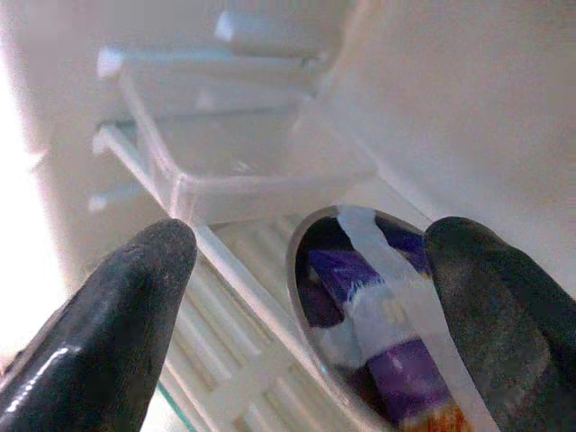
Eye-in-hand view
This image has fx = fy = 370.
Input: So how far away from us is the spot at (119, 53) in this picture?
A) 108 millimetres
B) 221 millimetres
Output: B) 221 millimetres
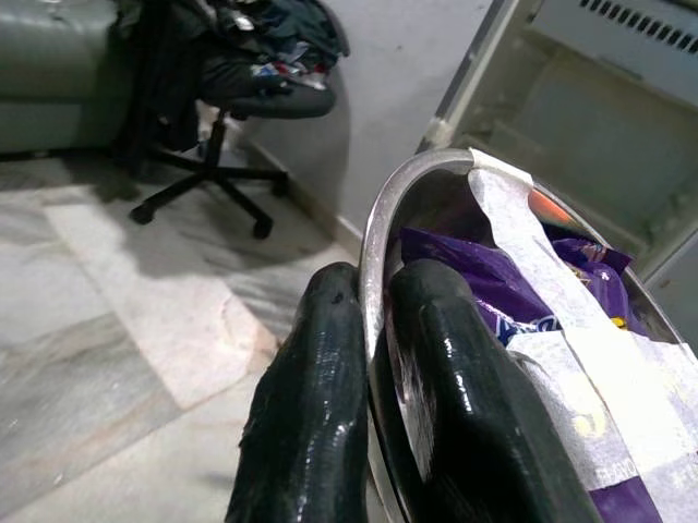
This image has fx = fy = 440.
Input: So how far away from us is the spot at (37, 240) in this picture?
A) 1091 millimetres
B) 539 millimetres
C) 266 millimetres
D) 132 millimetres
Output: A) 1091 millimetres
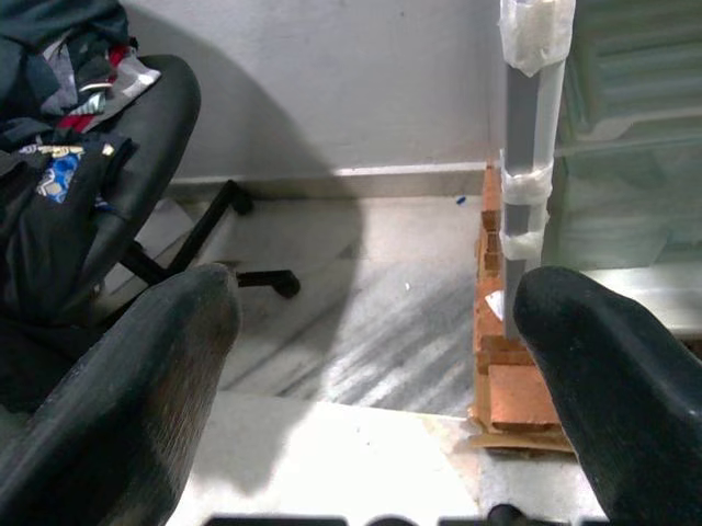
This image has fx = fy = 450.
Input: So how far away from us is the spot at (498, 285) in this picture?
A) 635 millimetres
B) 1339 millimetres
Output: A) 635 millimetres
